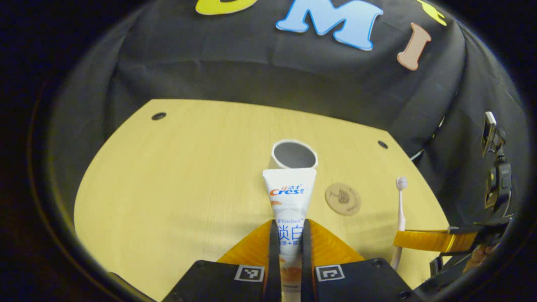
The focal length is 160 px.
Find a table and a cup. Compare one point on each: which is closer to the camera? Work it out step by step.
Table: at (169, 182), depth ~ 27.2 cm
Cup: at (293, 154), depth ~ 35.0 cm
Compare the depths: 27.2 < 35.0
Closer: table
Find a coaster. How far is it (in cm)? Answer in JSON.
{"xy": [342, 199], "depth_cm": 36.0}
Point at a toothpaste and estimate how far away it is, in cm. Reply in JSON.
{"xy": [289, 208], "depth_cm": 12.6}
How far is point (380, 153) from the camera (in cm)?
59.6
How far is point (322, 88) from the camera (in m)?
0.572
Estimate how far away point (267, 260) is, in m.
0.076
